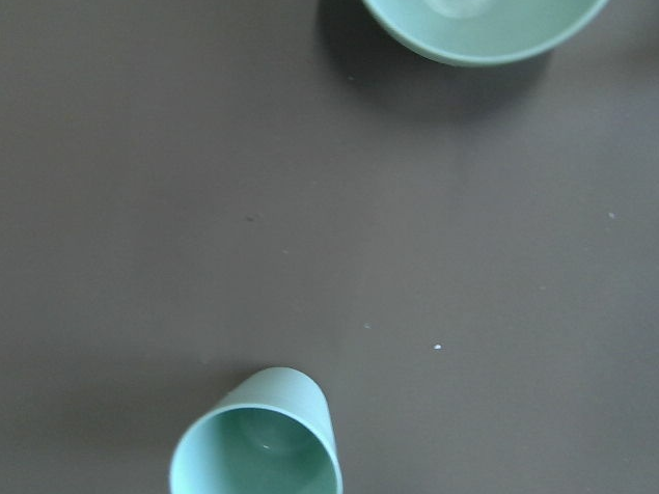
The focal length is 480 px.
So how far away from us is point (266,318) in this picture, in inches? 11.1
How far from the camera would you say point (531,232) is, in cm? 26.9
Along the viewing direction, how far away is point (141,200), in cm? 27.8
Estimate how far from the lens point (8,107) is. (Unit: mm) 276
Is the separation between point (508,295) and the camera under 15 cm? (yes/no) No
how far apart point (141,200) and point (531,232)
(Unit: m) 0.223
